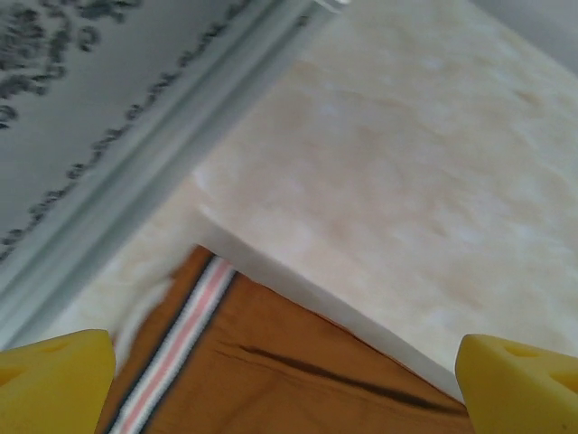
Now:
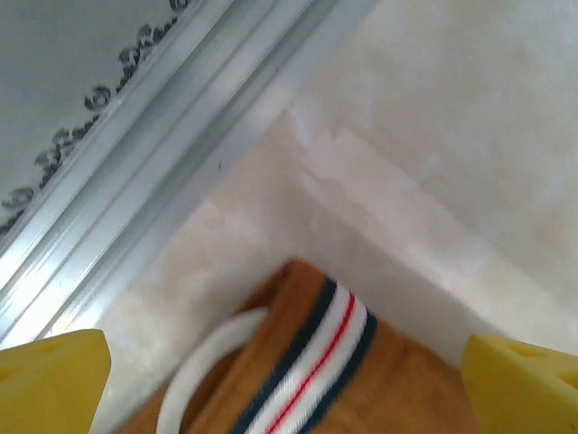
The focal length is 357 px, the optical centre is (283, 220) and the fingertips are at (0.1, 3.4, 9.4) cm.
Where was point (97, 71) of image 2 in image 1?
[76, 155]
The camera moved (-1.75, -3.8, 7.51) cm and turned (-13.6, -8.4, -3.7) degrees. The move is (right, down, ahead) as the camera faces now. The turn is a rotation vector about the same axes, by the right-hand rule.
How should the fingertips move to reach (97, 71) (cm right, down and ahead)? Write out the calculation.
Match in image 1: (76, 155)
Lens distortion: small
Corrected for the turn = (76, 155) rotated by (13.6, 8.4, 3.7) degrees = (136, 58)
Parallax in x = 136 − 97 = 39 px
Pixels from centre = 136 − 283 = -147 px
Depth = (focal length × move right − pixels from centre × move ahead) / parallax = (357 × (-1.75) − (-147) × 7.51) / 39 = (-624.75 − (-1103.97)) / 39 = 479.22 / 39 = 12.3 cm
Right of the camera = (x − centre x) × depth / focal length = (97 − 283) × 12.3 / 357 = -6.4 cm
Down from the camera = (y − centre y) × depth / focal length = (71 − 220) × 12.3 / 357 = -5.1 cm
From the fingertips = (right, down, depth) − fingertips = (-6.4, -5.1, 12.3) − (0.1, 3.4, 9.4) = (-6.5, -8.5, 2.9) cm
Is that point where the fingertips would close? no
